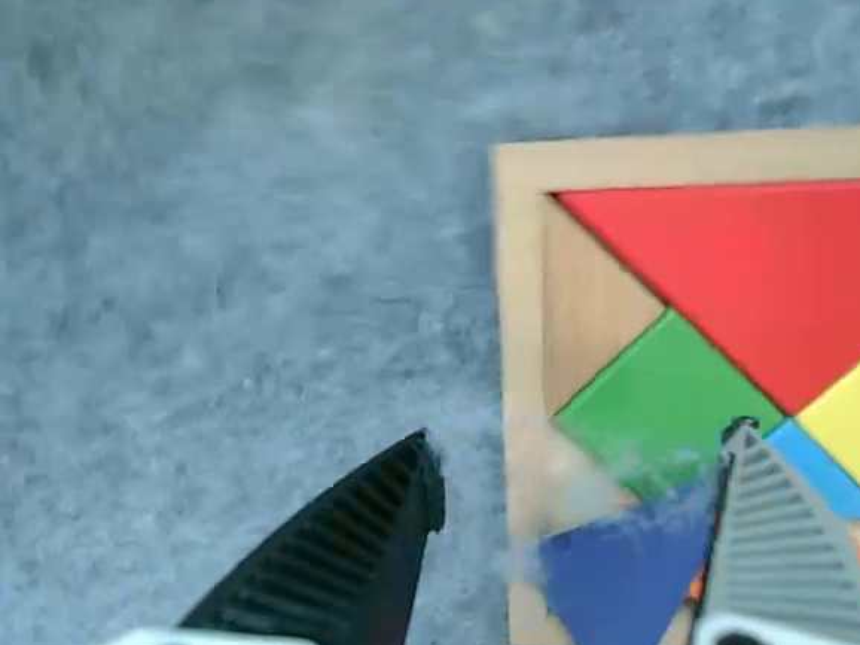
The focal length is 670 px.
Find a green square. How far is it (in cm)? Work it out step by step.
Location: (652, 414)
Opposite edges: (613, 473), (727, 360)
Size in pixels = sqrt((727 - 613)**2 + (473 - 360)**2) = 161 px
Real size ~ 3.4 cm
Depth = focal length * real size / size in pixels = 670 * 3.4 / 161 = 14.1 cm
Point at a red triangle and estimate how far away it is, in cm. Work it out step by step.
Location: (795, 276)
Opposite edges: (755, 185), (763, 388)
Size in pixels = sqrt((763 - 755)**2 + (388 - 185)**2) = 203 px
Real size ~ 4.1 cm
Depth = focal length * real size / size in pixels = 670 * 4.1 / 203 = 13.5 cm
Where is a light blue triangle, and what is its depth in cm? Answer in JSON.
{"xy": [841, 492], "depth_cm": 14.6}
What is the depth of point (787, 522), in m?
0.095
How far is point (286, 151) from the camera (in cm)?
14.0
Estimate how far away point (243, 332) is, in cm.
15.2
